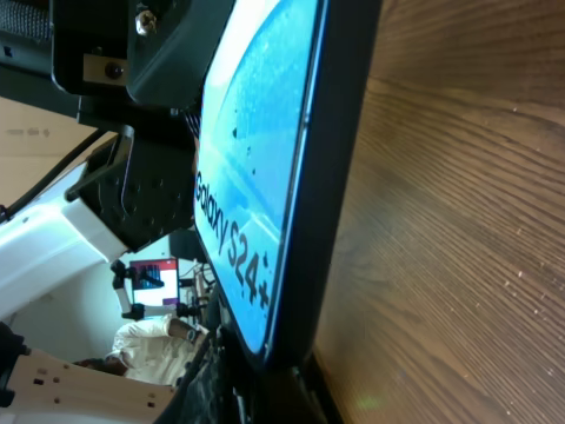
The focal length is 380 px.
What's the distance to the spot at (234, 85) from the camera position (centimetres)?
around 8.2 centimeters

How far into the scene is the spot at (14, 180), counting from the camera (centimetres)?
around 77.4 centimeters

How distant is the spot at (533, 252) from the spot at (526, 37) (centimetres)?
around 11.2 centimeters

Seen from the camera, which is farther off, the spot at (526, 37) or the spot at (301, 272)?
the spot at (526, 37)

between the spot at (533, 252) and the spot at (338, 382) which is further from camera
the spot at (338, 382)

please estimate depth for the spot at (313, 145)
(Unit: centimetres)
around 5.0 centimeters

